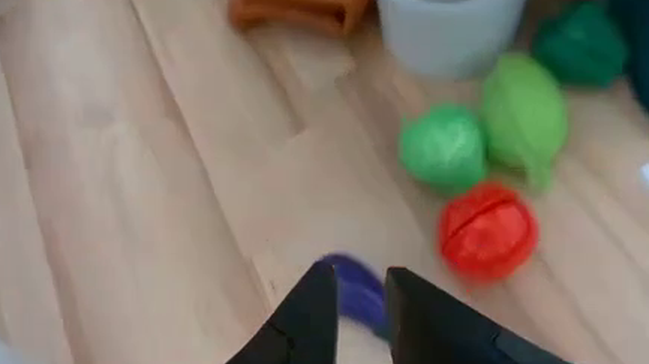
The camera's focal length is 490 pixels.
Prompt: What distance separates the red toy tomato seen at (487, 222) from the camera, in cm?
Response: 25.3

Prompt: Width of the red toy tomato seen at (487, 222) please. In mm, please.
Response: 50

